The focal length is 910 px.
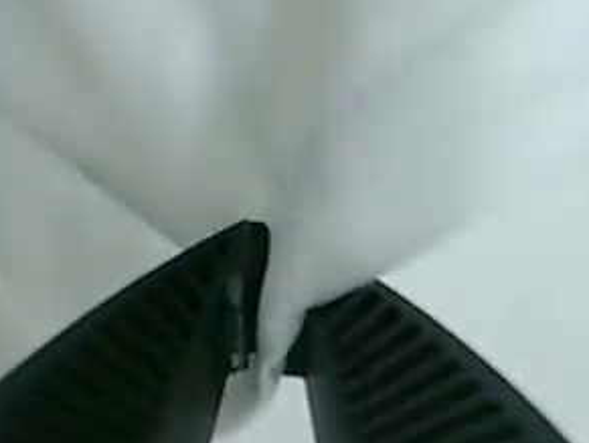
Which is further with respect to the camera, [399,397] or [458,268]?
[458,268]

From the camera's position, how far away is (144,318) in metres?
0.112

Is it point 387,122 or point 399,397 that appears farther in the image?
point 387,122

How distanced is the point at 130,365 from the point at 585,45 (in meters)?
0.093

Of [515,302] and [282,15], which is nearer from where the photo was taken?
[282,15]

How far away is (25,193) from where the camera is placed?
18.3 cm

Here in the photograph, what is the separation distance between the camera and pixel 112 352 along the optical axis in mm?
106

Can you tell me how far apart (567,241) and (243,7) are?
0.253 feet

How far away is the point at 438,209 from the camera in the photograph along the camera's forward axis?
0.170 metres

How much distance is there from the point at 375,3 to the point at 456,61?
17 mm

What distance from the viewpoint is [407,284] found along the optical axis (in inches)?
7.41

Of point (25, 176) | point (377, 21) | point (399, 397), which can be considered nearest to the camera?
point (399, 397)

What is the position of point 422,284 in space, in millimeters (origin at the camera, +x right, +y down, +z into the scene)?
(26, 13, 187)

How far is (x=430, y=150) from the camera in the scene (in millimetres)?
163

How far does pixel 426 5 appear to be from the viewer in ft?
0.486

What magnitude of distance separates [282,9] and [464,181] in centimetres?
4.6

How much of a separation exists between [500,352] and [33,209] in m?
0.101

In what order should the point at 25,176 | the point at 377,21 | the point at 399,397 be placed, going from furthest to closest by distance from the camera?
the point at 25,176, the point at 377,21, the point at 399,397

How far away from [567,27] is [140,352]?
0.291 ft

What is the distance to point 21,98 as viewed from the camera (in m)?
0.168

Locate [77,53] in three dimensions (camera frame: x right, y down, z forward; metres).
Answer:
(-0.038, -0.030, 0.161)

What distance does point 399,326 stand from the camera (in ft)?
0.370

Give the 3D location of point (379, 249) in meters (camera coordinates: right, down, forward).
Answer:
(0.016, 0.005, 0.172)
